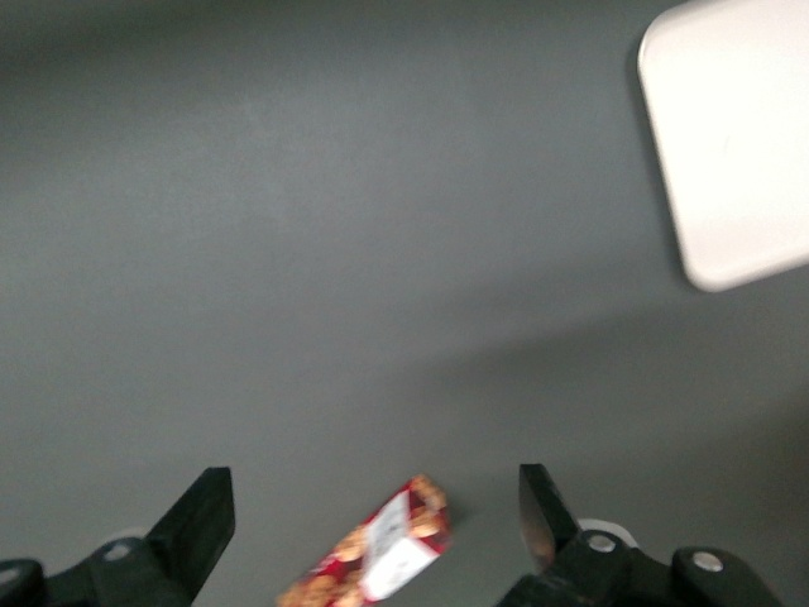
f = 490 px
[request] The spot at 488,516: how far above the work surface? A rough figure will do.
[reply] Around 0 cm.
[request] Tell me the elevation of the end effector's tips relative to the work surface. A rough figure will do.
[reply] Around 36 cm.
